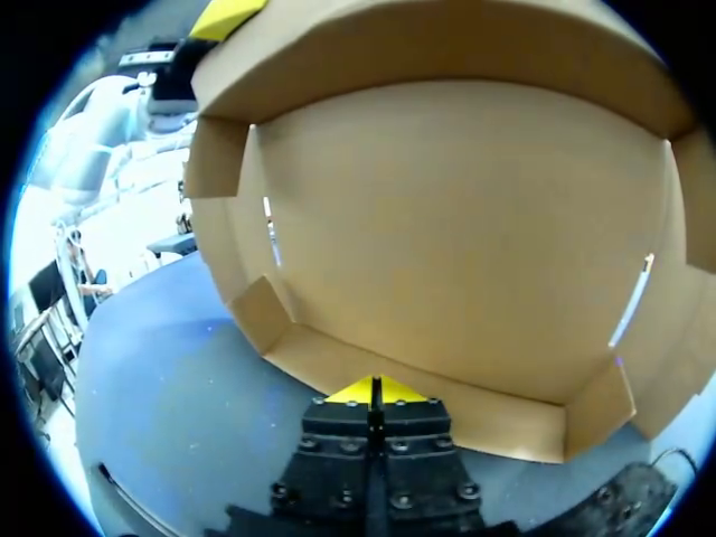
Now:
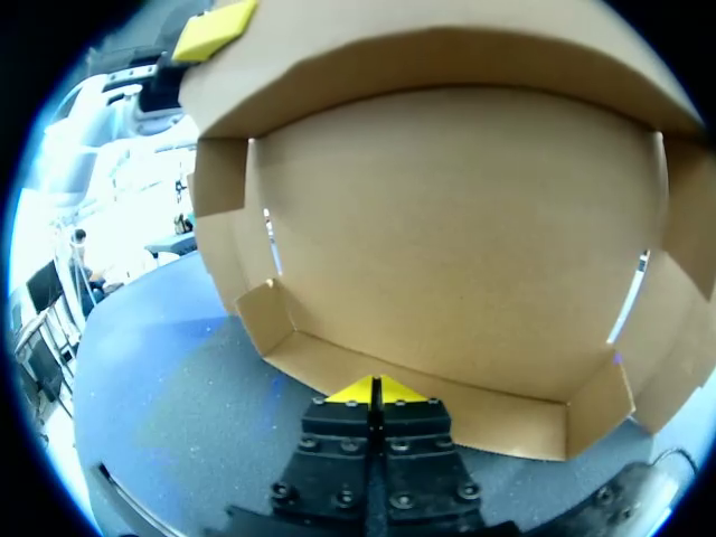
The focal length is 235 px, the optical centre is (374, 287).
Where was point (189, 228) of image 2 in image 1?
[191, 228]
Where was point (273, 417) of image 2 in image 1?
[273, 417]
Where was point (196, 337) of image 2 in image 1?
[197, 336]
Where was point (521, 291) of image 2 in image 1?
[523, 289]
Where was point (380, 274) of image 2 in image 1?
[380, 272]
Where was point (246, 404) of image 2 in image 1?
[246, 403]
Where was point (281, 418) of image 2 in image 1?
[280, 418]
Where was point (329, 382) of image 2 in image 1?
[329, 381]
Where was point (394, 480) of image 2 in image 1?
on the gripper
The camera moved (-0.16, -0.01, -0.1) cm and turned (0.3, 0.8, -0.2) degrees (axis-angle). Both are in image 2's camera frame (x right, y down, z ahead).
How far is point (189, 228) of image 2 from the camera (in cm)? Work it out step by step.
Same point in image 1: (191, 228)
Lens distortion: too large to triangulate
Estimated depth ≈ 113.1 cm
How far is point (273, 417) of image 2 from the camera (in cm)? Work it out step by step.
Same point in image 1: (273, 417)
Lens distortion: too large to triangulate
Estimated depth ≈ 9.9 cm
